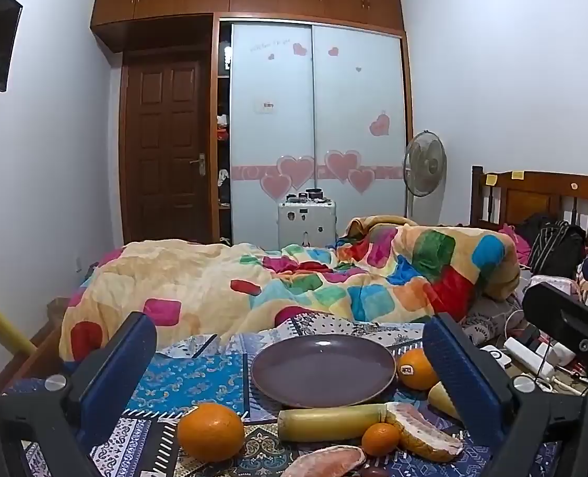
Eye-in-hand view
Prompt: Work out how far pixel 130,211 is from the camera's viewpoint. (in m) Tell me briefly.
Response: It's about 2.62 meters away.

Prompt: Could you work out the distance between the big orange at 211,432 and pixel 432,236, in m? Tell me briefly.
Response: ~0.83 meters

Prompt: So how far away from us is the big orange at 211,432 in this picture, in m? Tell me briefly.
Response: That's 0.25 meters.

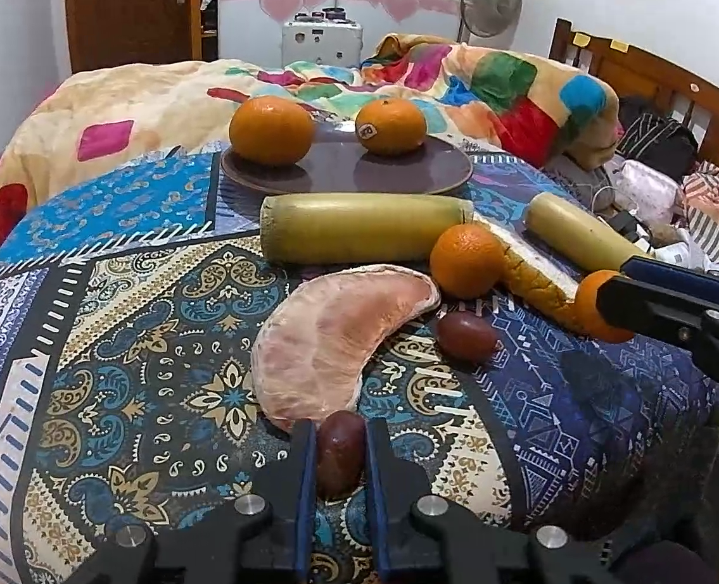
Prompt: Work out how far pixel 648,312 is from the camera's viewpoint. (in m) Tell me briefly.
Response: It's about 0.11 meters away.

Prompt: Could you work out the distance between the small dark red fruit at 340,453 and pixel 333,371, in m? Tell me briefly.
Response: ~0.03 meters

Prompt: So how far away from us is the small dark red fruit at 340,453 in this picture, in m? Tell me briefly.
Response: That's 0.11 meters.

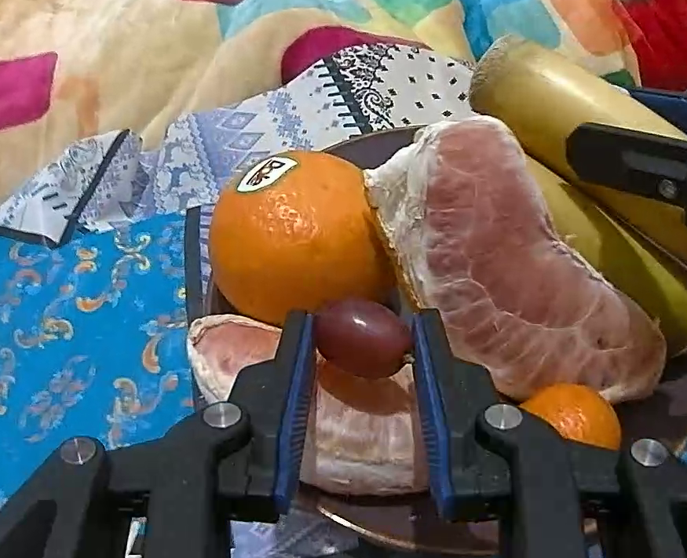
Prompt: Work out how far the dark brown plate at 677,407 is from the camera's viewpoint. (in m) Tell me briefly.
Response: It's about 0.13 meters away.

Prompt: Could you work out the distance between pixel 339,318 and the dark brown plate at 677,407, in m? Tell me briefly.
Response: ~0.12 meters

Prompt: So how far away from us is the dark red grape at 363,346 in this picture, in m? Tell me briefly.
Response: That's 0.11 meters.

